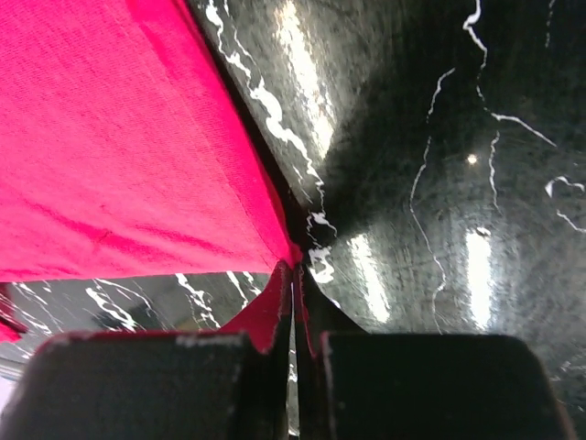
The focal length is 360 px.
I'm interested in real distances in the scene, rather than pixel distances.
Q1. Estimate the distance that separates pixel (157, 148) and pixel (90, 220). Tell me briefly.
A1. About 7.1 cm, straight-line.

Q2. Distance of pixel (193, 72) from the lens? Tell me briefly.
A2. I'd say 10.2 cm.

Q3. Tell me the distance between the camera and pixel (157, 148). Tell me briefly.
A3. The camera is 12.6 cm from pixel (157, 148).

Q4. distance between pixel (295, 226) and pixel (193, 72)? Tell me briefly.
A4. Estimated: 6.4 cm.

